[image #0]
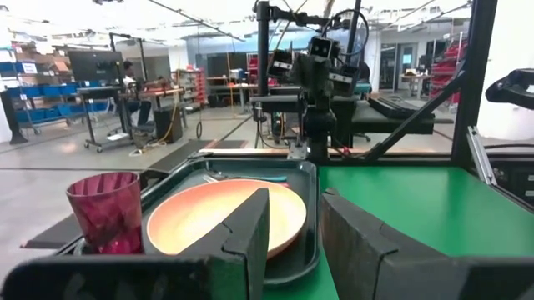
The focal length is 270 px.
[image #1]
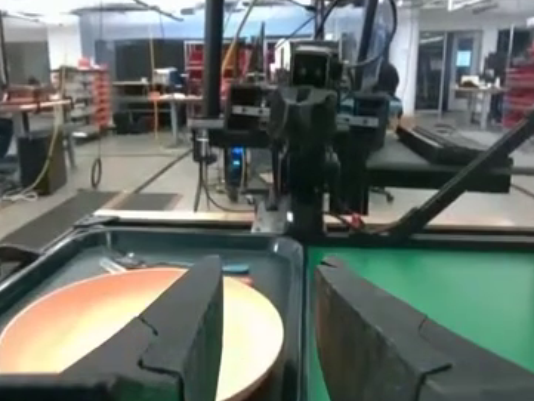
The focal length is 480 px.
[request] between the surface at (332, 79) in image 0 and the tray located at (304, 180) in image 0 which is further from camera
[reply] The tray located at (304, 180) in image 0.
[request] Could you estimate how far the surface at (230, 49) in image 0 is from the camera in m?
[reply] Approximately 6.07 meters.
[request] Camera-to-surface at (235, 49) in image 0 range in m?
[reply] Approximately 6.11 meters.
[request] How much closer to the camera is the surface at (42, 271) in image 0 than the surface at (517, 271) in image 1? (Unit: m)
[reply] 0.70 meters.
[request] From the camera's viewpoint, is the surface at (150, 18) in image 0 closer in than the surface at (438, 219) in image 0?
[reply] No.
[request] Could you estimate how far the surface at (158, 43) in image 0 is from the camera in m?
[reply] Approximately 5.69 meters.
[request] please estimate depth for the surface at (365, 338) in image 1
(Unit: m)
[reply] Approximately 0.07 meters.
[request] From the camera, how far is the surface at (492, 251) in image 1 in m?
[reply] Approximately 0.81 meters.
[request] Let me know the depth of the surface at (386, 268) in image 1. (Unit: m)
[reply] Approximately 0.73 meters.
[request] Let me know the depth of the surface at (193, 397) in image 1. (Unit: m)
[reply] Approximately 0.06 meters.
